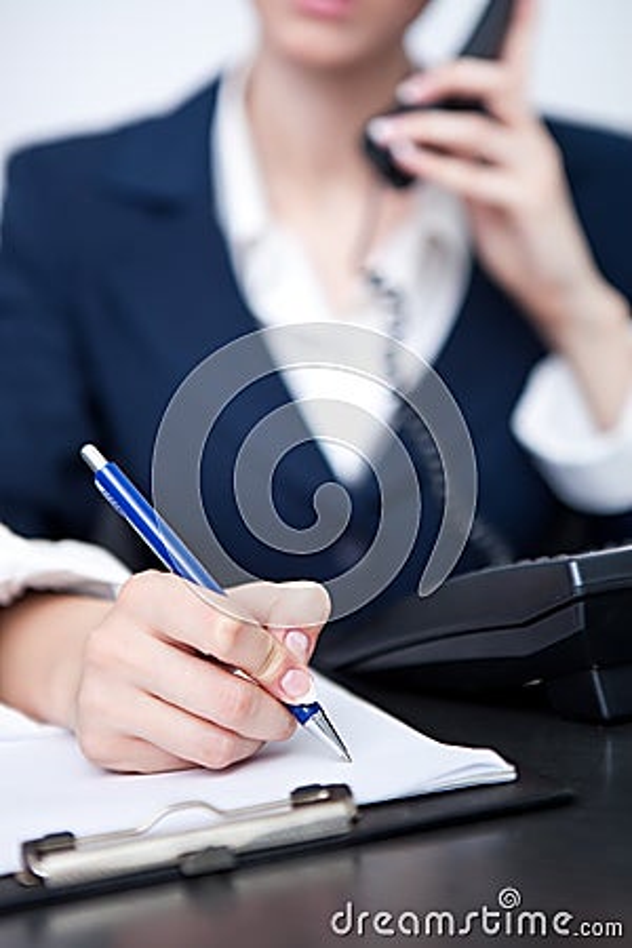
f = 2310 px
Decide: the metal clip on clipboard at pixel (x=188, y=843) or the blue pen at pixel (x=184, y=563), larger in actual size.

The blue pen.

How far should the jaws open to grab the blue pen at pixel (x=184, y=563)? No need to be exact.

Around 9 mm.

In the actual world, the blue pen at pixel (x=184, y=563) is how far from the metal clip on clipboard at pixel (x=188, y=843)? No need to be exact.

Around 101 mm.

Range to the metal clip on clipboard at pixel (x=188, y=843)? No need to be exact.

Around 726 mm.

